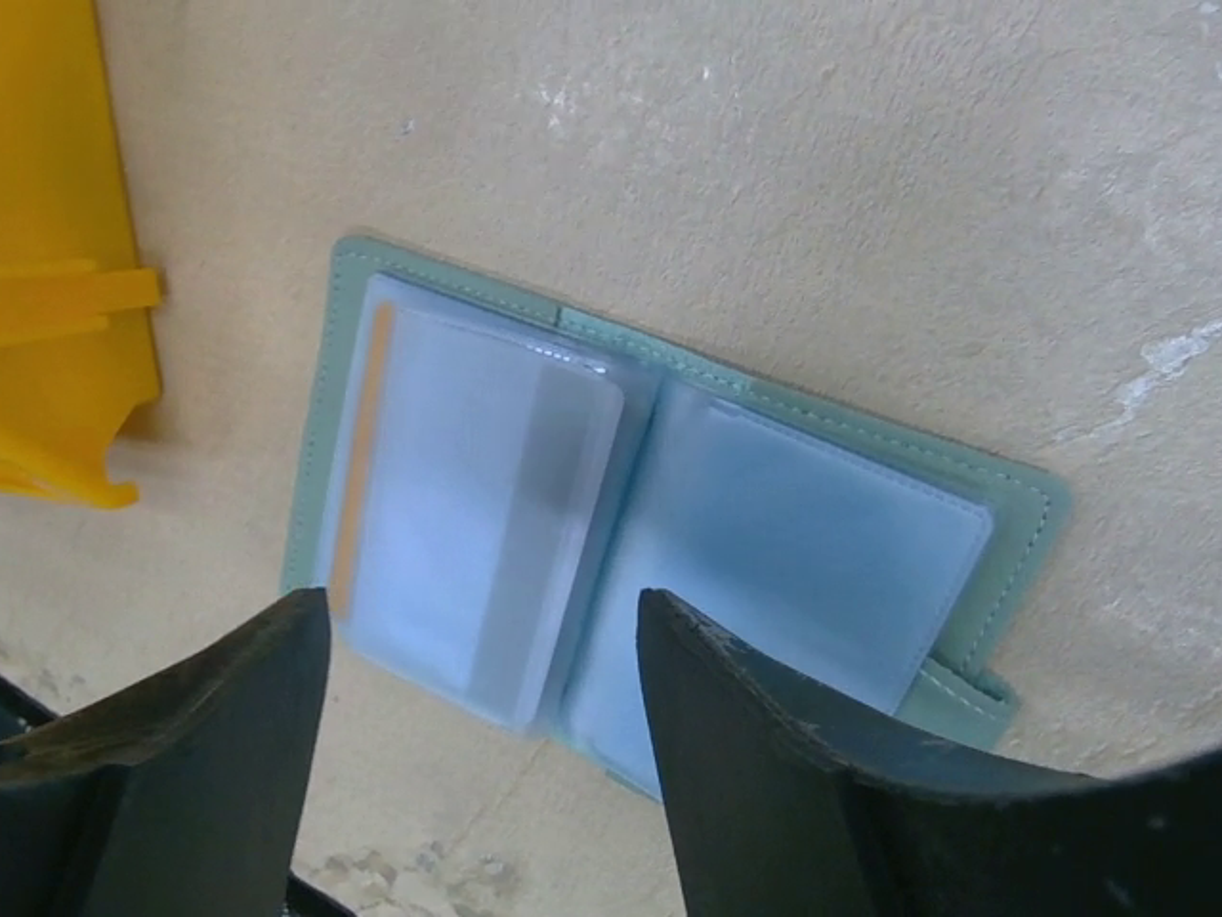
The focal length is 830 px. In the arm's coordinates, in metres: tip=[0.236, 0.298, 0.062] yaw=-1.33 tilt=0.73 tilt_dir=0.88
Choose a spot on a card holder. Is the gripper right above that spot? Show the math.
Card holder: pixel (550, 467)
Where the gripper would land: (569, 548)
Gap right in the image ≈ -0.004 m
Gap up in the image ≈ 0.018 m
Image right, in the arm's axes = (cos(yaw), sin(yaw)) = (cos(-1.33), sin(-1.33)) = (0.238, -0.971)
Image up, in the arm's axes = (-sin(yaw), cos(yaw)) = (0.971, 0.238)
Move = gap right * image right + gap up * image up = -0.004 * (0.238, -0.971) + 0.018 * (0.971, 0.238) = (0.017, 0.008) m
Target = tip + move = (0.236, 0.298) + (0.017, 0.008) = (0.253, 0.306) m
Distance to move = sqrt(0.017^2 + 0.008^2) = 0.019 m
Lined up (within 0.02 m)? 0.019 < 0.02, so yes
